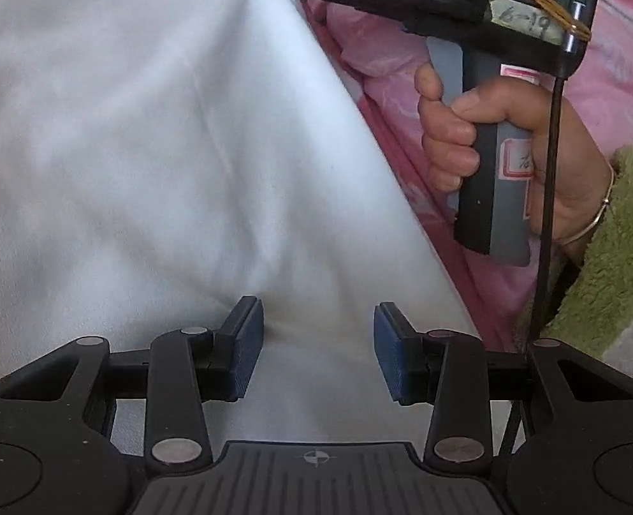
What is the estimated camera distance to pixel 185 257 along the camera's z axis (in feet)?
0.50

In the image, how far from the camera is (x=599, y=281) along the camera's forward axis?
209mm

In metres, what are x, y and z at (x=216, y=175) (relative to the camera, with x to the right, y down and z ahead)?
(-0.038, -0.031, 0.177)

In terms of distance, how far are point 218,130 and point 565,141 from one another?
0.523 feet

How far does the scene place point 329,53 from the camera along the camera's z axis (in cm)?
34.4

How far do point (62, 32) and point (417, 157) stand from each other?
0.821ft

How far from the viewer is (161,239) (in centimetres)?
14.9

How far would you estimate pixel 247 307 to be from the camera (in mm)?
135

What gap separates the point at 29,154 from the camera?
12.5 centimetres

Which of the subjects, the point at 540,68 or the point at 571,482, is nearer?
the point at 571,482

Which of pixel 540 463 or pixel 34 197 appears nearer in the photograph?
pixel 540 463

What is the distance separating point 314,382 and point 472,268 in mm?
199

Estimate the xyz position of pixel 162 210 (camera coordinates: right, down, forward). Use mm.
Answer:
(-52, -15, 154)

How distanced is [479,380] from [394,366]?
29 mm

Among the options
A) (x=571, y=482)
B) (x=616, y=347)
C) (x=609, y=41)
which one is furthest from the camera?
(x=609, y=41)

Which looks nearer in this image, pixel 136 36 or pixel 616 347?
pixel 136 36

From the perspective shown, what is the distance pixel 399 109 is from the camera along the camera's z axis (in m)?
0.32

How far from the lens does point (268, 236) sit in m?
0.18

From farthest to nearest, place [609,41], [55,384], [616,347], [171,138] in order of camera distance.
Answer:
[609,41], [616,347], [171,138], [55,384]

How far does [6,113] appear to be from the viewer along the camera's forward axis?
0.403ft

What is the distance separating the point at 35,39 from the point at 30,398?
0.13 m

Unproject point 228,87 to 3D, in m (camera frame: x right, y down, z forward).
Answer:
(-0.040, -0.075, 0.200)

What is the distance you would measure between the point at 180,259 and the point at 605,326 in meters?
0.20
